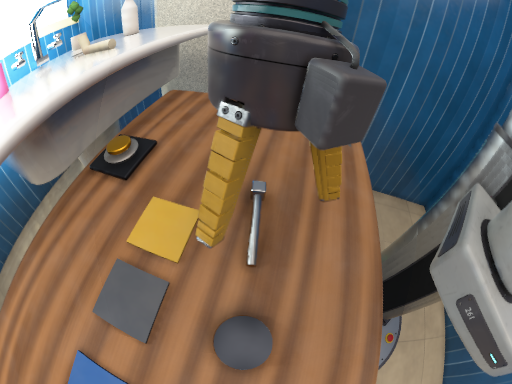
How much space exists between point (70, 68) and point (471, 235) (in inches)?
29.09

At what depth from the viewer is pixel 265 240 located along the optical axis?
249mm

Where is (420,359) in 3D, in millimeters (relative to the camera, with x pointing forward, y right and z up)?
(652, 962, -980)

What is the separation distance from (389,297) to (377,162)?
99.0cm

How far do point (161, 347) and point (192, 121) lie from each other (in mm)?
394

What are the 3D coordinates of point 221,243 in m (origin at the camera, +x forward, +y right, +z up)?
(0.240, -0.041, -0.061)

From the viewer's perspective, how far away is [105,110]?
0.371 metres

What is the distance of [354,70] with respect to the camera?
0.066 metres

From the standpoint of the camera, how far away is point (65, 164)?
30.0cm

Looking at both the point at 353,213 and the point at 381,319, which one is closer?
the point at 381,319

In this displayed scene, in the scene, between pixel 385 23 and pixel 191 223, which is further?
pixel 385 23

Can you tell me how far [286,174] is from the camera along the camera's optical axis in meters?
0.326

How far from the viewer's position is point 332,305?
0.658 feet

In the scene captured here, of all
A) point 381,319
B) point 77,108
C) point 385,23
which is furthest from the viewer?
point 385,23

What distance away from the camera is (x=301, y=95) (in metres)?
0.083

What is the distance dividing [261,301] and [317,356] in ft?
0.289

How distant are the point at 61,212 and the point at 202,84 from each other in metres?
1.004

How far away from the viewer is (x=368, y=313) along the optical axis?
193 mm

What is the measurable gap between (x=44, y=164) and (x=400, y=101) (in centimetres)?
150.2

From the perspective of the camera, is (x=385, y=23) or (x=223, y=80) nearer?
(x=223, y=80)

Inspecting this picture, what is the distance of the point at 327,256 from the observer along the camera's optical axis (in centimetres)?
24.1

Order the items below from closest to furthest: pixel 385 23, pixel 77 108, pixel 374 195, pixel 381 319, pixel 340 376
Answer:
pixel 340 376
pixel 381 319
pixel 77 108
pixel 385 23
pixel 374 195

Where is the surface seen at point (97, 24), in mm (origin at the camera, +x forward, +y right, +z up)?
(847, -1165, 1231)
